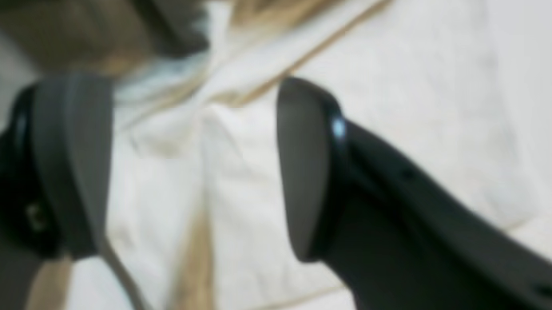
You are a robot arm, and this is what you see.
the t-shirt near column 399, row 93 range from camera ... 0.182 meters.
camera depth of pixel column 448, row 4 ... 0.190 meters.
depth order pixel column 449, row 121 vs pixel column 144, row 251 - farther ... Pixel column 449, row 121.
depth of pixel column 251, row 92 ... 0.151 meters.
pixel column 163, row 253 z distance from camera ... 0.140 meters.
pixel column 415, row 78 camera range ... 0.185 meters.
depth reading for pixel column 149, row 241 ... 0.137 meters.
